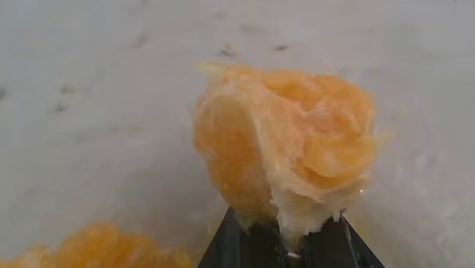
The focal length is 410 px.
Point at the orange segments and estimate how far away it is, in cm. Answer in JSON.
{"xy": [283, 140], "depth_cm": 7.4}
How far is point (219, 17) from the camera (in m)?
0.153
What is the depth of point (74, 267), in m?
0.080
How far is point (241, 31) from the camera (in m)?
0.151
